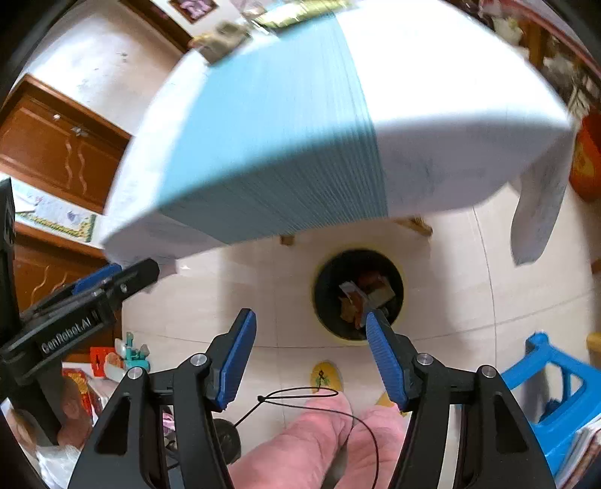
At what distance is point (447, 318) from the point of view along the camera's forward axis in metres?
0.60

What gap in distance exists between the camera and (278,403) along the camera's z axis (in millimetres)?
772

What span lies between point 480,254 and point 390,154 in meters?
0.66

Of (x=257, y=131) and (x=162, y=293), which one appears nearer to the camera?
(x=257, y=131)

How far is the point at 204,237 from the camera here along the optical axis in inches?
10.76

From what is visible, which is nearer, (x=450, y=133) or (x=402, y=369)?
(x=402, y=369)

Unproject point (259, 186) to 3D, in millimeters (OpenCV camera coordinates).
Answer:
(-41, -57, 183)

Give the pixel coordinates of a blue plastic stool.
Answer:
[570,424]

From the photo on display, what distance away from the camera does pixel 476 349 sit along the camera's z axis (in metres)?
0.53

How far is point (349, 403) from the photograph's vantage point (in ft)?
2.19

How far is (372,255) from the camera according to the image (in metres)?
0.57

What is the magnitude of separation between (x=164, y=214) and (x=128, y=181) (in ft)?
0.63

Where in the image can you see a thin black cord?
(300, 397)

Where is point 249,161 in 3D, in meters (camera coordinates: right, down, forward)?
(-0.047, -0.073, 0.166)

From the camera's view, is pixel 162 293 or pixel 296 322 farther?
pixel 162 293

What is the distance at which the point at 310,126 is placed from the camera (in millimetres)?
150

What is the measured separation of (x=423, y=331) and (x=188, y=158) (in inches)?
28.06

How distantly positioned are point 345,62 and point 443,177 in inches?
5.35

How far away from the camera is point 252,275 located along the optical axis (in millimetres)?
948
